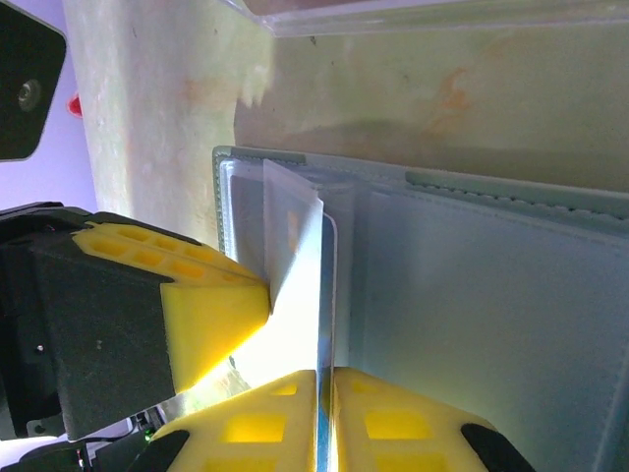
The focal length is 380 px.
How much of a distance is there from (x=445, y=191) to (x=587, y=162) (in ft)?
0.083

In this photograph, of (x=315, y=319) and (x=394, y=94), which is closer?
(x=394, y=94)

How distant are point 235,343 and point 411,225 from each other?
0.231ft

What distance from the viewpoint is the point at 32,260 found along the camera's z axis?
0.098 metres

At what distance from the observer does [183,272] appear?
4.74 inches

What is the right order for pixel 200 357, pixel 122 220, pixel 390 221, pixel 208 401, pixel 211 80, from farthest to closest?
1. pixel 208 401
2. pixel 211 80
3. pixel 122 220
4. pixel 200 357
5. pixel 390 221

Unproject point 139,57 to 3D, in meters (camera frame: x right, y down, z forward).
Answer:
(-0.115, -0.116, 0.245)

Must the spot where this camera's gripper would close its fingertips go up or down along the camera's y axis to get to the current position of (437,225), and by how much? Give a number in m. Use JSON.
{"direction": "up", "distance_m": 0.039}

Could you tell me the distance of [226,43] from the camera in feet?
0.484

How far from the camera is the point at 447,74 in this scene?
77 millimetres

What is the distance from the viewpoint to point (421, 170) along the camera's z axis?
0.085m

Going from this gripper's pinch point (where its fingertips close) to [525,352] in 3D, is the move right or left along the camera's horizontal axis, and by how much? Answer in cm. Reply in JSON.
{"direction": "right", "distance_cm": 3.7}

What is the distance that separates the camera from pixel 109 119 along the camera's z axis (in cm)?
35.5

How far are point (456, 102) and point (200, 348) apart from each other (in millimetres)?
94

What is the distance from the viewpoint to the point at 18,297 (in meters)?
0.102

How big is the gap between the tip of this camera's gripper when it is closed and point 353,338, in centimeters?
2.0

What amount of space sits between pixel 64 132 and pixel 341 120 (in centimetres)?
57.6

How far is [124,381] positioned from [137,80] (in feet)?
0.721

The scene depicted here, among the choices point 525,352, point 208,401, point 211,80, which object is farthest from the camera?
point 208,401

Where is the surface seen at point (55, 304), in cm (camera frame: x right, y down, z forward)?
(-6.9, 1.8, 10.0)

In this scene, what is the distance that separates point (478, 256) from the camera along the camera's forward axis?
0.075 meters

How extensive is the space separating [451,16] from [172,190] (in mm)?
200

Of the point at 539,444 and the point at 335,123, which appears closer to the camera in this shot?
the point at 539,444

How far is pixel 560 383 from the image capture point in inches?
2.62

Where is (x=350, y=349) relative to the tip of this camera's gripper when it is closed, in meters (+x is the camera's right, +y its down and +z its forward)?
(0.008, -0.004, 0.019)

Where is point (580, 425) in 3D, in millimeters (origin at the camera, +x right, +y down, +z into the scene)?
(45, 32, 65)

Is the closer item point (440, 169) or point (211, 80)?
point (440, 169)
